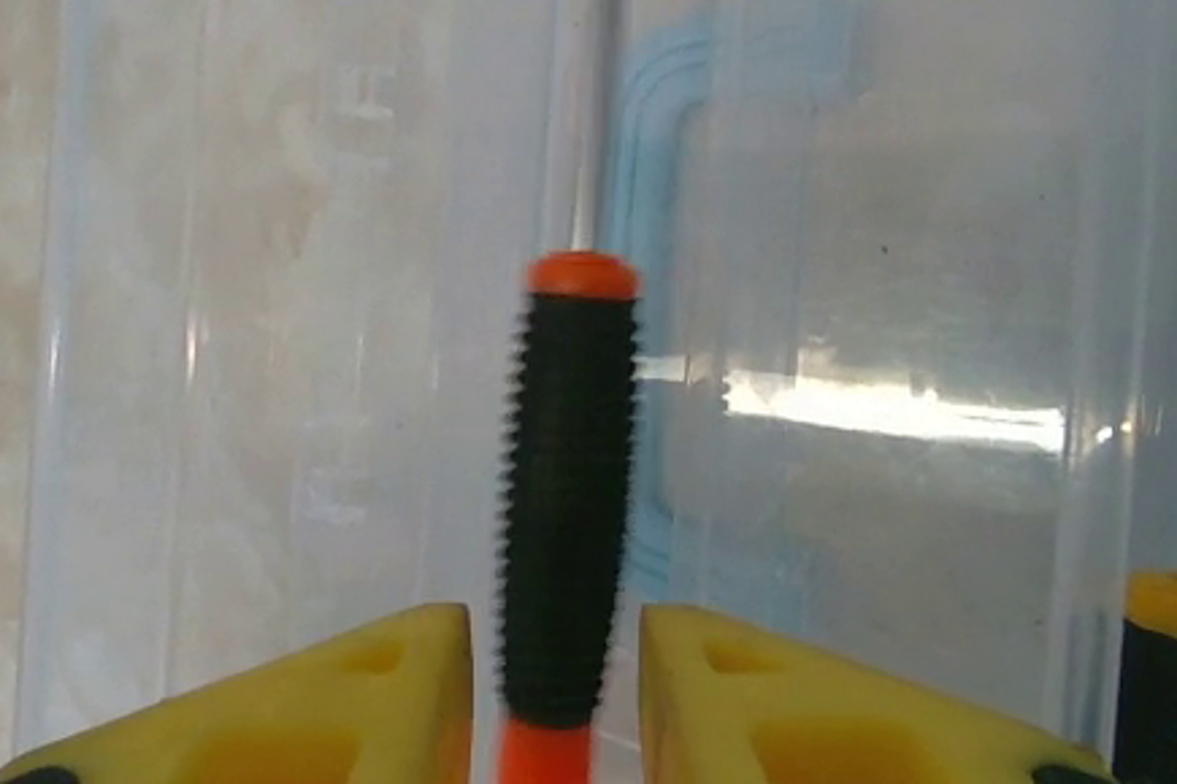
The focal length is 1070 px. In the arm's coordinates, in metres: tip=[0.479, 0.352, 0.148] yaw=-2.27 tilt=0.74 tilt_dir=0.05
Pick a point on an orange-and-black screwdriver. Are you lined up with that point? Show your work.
Orange-and-black screwdriver: pixel (569, 490)
Going straight down, the gripper lands at: (643, 612)
Gap right in the image ~ -0.006 m
Gap up in the image ~ 0.012 m
Image right, in the arm's axes = (cos(yaw), sin(yaw)) = (cos(-2.27), sin(-2.27)) = (-0.644, -0.765)
Image up, in the arm's axes = (-sin(yaw), cos(yaw)) = (0.765, -0.644)
Move = gap right * image right + gap up * image up = -0.006 * (-0.644, -0.765) + 0.012 * (0.765, -0.644) = (0.013, -0.003) m
Target = tip + move = (0.479, 0.352) + (0.013, -0.003) = (0.492, 0.349) m
Distance to move = sqrt(0.013**2 + (-0.003)**2) = 0.013 m
Lined up (within 0.02 m)? 0.013 < 0.02, so yes
